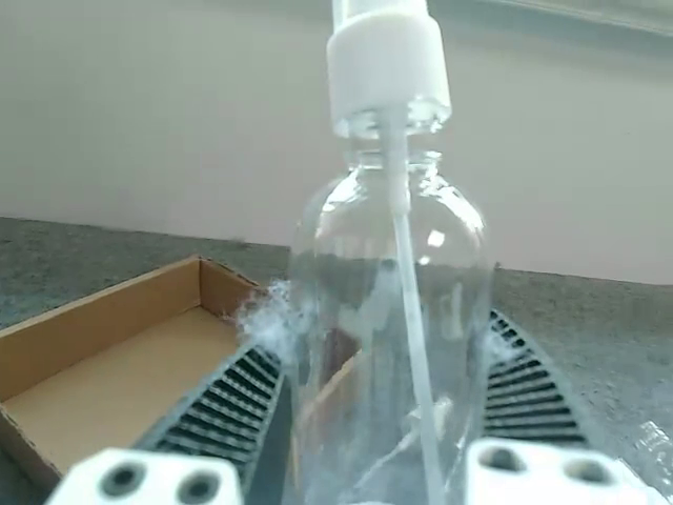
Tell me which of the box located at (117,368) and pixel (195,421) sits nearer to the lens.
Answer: Pixel (195,421)
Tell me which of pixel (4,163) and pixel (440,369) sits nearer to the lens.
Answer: Pixel (440,369)
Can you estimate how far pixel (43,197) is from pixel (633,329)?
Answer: 550 mm
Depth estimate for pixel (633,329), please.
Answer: 427 mm
